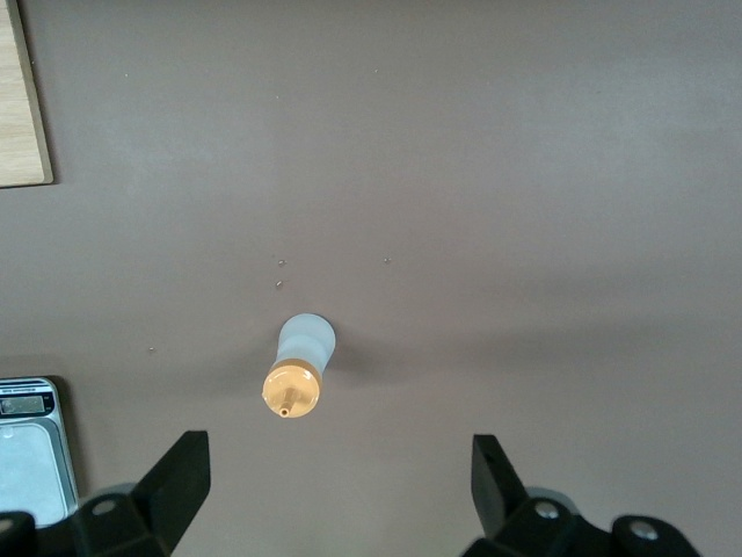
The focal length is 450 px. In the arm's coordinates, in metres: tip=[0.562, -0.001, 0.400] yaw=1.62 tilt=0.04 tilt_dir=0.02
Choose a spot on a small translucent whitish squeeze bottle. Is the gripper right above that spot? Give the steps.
Small translucent whitish squeeze bottle: at (292, 385)
Where the gripper would land: (362, 279)
Gap right in the picture: about -0.062 m
Gap up in the picture: about -0.073 m
Picture right, in the arm's axes = (cos(yaw), sin(yaw)) = (cos(1.62), sin(1.62)) = (-0.049, 0.999)
Picture up, in the arm's axes = (-sin(yaw), cos(yaw)) = (-0.999, -0.049)
Move = gap right * picture right + gap up * picture up = -0.062 * (-0.049, 0.999) + (-0.073) * (-0.999, -0.049) = (0.076, -0.058) m
Goal = tip + move = (0.562, -0.001) + (0.076, -0.058) = (0.638, -0.059) m
Length of the move = sqrt(0.076^2 + (-0.058)^2) = 0.096 m
Lined up (within 0.02 m)? 0.096 >= 0.02, so no
